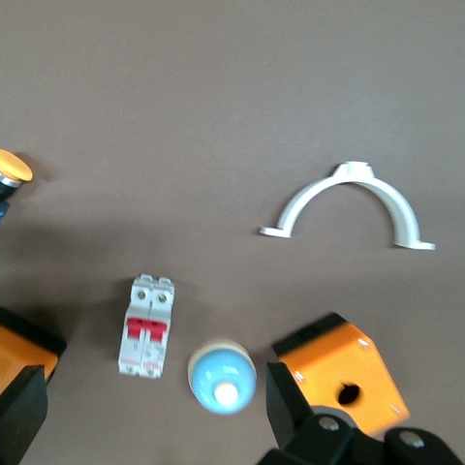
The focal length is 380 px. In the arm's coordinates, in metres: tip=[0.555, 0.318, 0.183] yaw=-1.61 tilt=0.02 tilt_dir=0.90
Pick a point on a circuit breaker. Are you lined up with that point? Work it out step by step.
Circuit breaker: at (148, 326)
Going straight down, the gripper lands at: (170, 279)
Offset right in the image ≈ -0.015 m
Offset up in the image ≈ -0.024 m
Image right, in the arm's axes = (cos(yaw), sin(yaw)) = (cos(-1.61), sin(-1.61)) = (-0.039, -0.999)
Image up, in the arm's axes = (-sin(yaw), cos(yaw)) = (0.999, -0.039)
Move = offset right · image right + offset up · image up = -0.015 · (-0.039, -0.999) + (-0.024) · (0.999, -0.039) = (-0.023, 0.016) m
Goal = tip + move = (0.555, 0.318) + (-0.023, 0.016) = (0.532, 0.334) m
Length of the move = √((-0.023)² + 0.016²) = 0.028 m
Lined up (within 0.02 m)? 0.028 ≥ 0.02, so no
